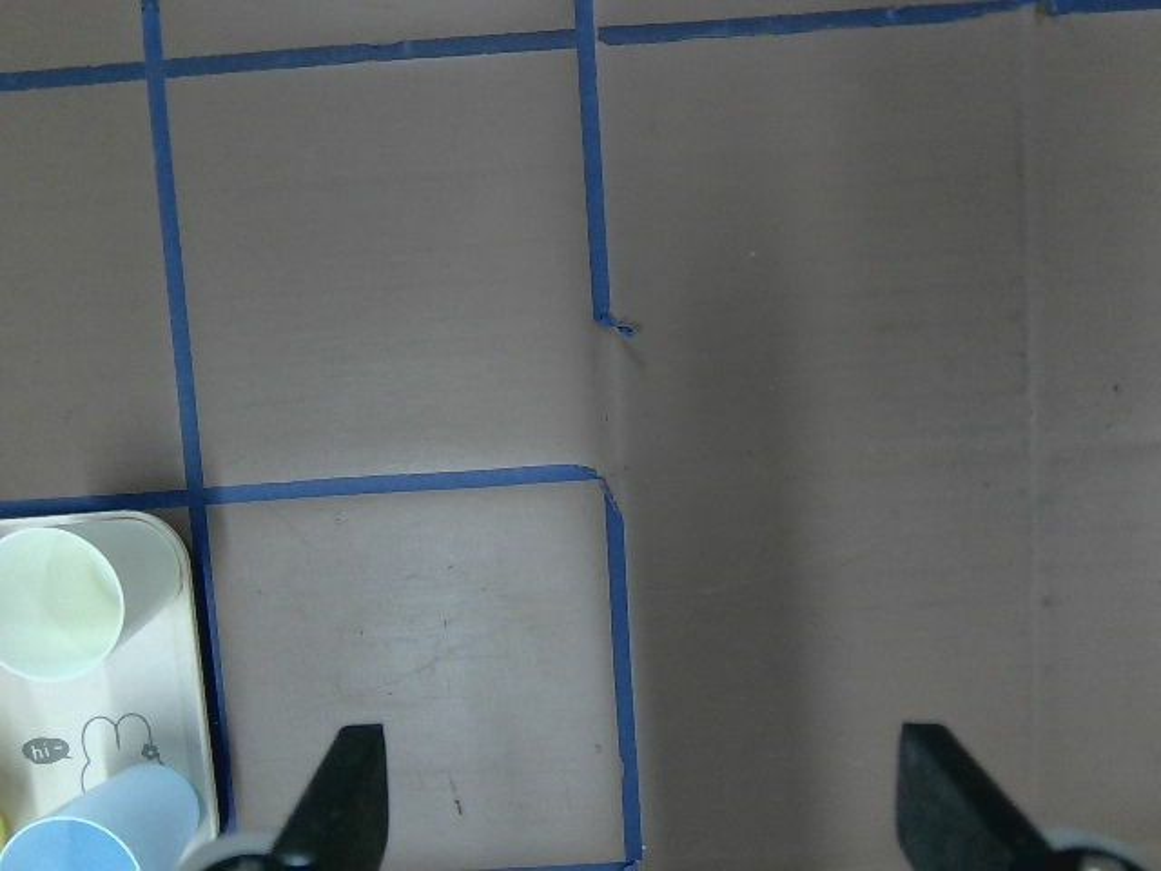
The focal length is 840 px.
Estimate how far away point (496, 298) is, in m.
0.47
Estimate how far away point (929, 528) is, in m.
0.48
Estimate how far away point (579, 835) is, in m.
0.50
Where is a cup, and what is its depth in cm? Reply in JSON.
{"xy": [82, 585], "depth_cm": 48.6}
